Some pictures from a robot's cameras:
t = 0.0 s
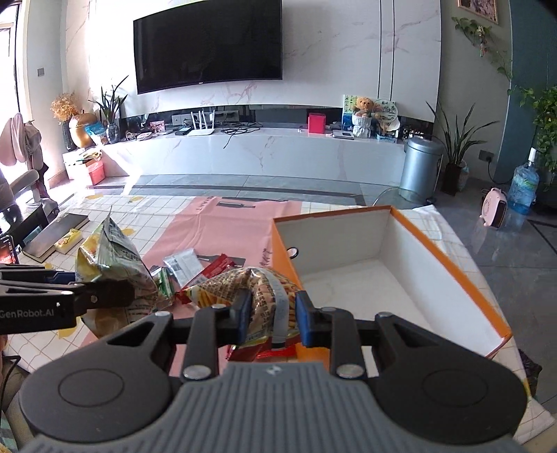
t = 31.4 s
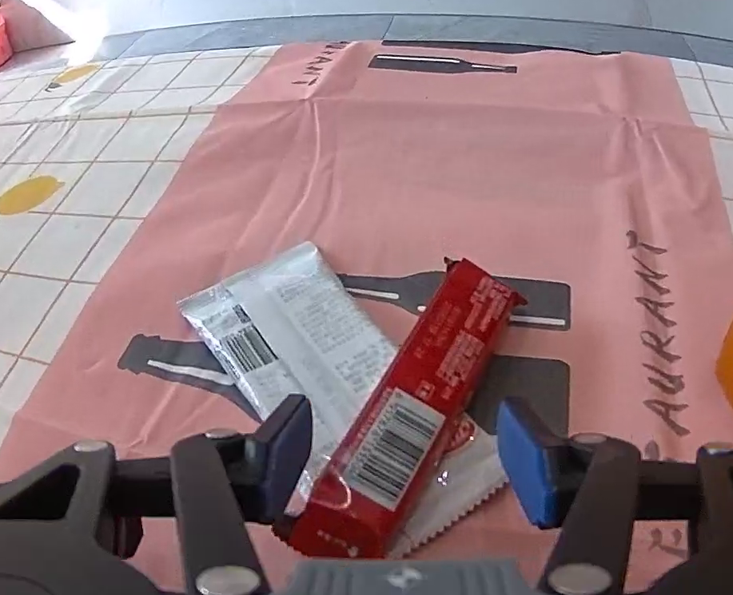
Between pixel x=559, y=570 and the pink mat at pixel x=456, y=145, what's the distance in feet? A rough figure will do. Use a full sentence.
distance from pixel x=559, y=570 to the pink mat at pixel x=456, y=145 is roughly 1 foot
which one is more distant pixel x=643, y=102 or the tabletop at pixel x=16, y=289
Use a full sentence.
Between pixel x=643, y=102 and the tabletop at pixel x=16, y=289, the one lying at greater depth is pixel x=643, y=102.
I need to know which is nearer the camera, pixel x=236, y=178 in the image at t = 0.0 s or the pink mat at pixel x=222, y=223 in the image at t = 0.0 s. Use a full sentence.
Between the pink mat at pixel x=222, y=223 in the image at t = 0.0 s and pixel x=236, y=178 in the image at t = 0.0 s, the nearer to the camera turns out to be the pink mat at pixel x=222, y=223 in the image at t = 0.0 s.
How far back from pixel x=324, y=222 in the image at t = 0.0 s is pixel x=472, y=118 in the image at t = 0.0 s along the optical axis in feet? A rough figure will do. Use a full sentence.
The distance from the camera to pixel x=472, y=118 in the image at t = 0.0 s exceeds that to pixel x=324, y=222 in the image at t = 0.0 s by 4 feet.
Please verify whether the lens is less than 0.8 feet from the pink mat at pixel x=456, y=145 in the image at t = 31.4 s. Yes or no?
no
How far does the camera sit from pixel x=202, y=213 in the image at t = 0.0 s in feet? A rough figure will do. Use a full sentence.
The depth of pixel x=202, y=213 in the image at t = 0.0 s is 2 feet.
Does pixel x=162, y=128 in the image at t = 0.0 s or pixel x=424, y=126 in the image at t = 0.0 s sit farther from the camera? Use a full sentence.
Measured from the camera, the farther of pixel x=162, y=128 in the image at t = 0.0 s and pixel x=424, y=126 in the image at t = 0.0 s is pixel x=162, y=128 in the image at t = 0.0 s.
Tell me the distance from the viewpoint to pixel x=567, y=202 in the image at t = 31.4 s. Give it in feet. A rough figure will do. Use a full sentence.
The estimated depth of pixel x=567, y=202 in the image at t = 31.4 s from the camera is 1 foot.
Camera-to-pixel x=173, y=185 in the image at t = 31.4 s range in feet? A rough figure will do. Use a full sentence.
Looking through the camera, pixel x=173, y=185 in the image at t = 31.4 s is about 1 foot away.
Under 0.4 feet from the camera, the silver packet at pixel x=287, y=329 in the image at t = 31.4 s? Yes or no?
no
